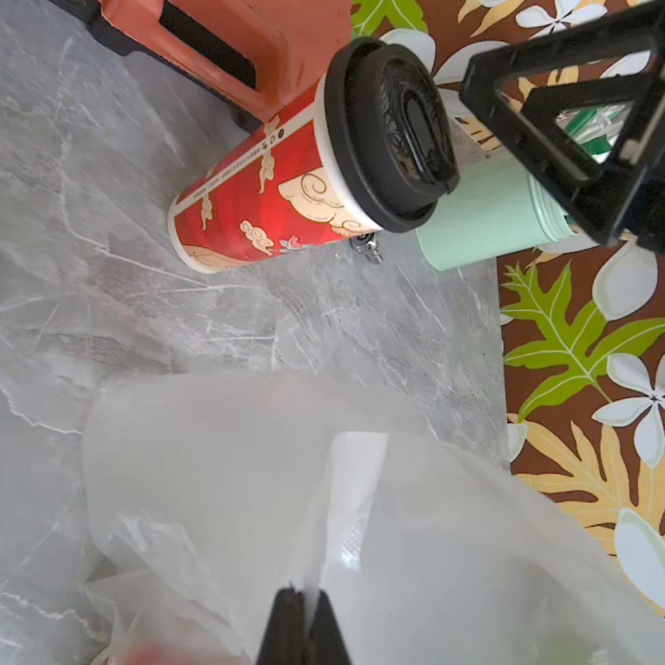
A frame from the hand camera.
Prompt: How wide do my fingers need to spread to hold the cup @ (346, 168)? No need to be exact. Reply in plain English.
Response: The cup @ (346, 168) is approximately 0.08 m in width.

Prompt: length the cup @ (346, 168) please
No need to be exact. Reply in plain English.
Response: At its longest, the cup @ (346, 168) measures roughly 0.15 m.

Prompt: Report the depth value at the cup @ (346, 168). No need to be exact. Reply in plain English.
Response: The z-distance from the camera to the cup @ (346, 168) is 0.22 m.

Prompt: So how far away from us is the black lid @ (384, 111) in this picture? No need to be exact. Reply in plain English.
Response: The distance from the camera to the black lid @ (384, 111) is 0.21 m.

